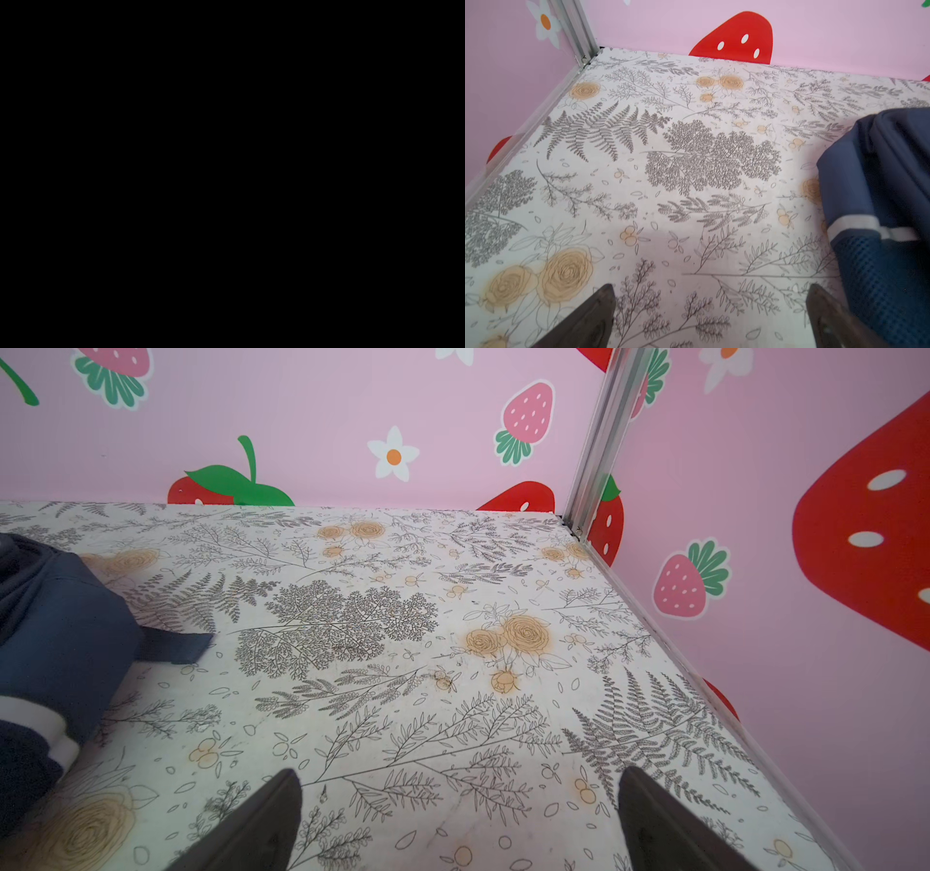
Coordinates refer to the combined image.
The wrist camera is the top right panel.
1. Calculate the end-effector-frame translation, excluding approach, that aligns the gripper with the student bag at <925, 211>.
14.4 cm right / 1.4 cm up
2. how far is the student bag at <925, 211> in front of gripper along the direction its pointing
4.5 cm
